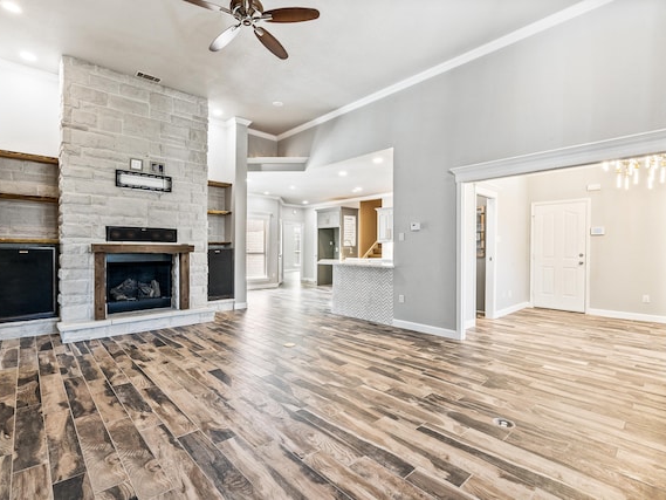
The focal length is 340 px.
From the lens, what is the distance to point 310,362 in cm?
346

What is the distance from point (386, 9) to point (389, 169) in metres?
3.48

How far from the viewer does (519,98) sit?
12.9ft

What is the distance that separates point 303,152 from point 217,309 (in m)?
3.49

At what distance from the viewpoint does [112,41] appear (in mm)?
3992

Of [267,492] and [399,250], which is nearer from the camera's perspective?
[267,492]

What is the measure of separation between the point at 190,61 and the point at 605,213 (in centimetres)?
725

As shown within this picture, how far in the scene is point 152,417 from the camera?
7.53 feet

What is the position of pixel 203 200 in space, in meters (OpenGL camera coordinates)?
(-2.16, 0.82, -5.55)

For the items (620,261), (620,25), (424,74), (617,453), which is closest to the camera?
(617,453)

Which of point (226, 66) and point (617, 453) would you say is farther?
point (226, 66)

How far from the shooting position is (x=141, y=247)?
4697mm

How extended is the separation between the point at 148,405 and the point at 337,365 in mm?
1686

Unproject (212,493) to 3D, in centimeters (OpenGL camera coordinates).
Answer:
(-58, -116, -160)

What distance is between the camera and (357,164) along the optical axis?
6.26m

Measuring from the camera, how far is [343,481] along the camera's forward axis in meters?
1.71

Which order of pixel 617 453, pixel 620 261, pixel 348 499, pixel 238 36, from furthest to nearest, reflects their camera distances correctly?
pixel 620 261 > pixel 238 36 > pixel 617 453 > pixel 348 499

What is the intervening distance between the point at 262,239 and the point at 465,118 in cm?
737

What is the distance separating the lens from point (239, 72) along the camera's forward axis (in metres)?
4.74

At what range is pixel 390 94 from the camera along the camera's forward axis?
5192 millimetres

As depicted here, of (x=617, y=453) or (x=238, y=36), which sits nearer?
(x=617, y=453)

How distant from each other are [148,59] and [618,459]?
6.00m

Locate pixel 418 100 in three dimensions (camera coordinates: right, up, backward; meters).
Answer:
(1.20, 2.12, -4.85)
